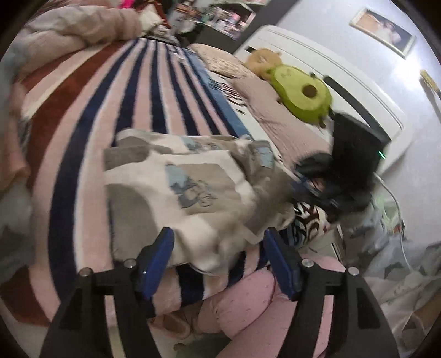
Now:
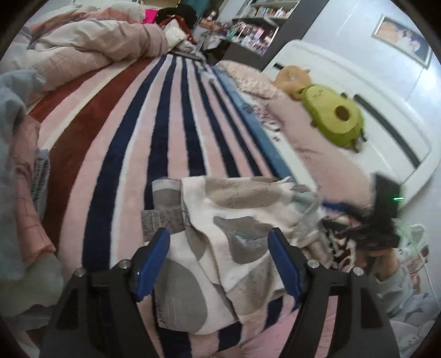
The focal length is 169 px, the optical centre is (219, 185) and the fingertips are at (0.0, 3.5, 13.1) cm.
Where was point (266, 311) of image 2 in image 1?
[227, 262]
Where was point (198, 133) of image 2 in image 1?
[162, 101]
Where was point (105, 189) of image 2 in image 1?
[76, 145]
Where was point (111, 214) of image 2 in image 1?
[80, 164]
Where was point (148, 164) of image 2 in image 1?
[115, 124]
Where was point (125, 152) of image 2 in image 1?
[95, 116]
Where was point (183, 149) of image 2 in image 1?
[147, 113]
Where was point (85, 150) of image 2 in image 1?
[60, 117]
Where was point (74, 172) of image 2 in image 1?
[49, 134]
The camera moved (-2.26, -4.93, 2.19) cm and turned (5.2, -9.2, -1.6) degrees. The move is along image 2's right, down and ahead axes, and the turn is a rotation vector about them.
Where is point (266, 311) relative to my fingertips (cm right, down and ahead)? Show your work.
Match in image 1: (227, 262)
Lens distortion: too large to triangulate
Depth ≈ 16.8 cm
Right of the camera ≈ 6.1 cm
Down from the camera ≈ 16.4 cm
Offset = (right, down, depth) - fingertips = (6.1, 16.4, 16.8) - (0.0, 3.5, 13.1) = (6.1, 12.9, 3.7) cm
Between the fingers? no
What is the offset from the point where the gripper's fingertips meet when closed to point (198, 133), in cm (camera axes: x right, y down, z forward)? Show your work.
Match in image 1: (162, 101)
Lens distortion: too large to triangulate
Depth ≈ 35.1 cm
Right of the camera ≈ -4.6 cm
Down from the camera ≈ -11.2 cm
Offset = (right, down, depth) - fingertips = (-4.6, -11.2, 35.1) - (0.0, 3.5, 13.1) = (-4.6, -14.7, 22.0) cm
Between the fingers? no
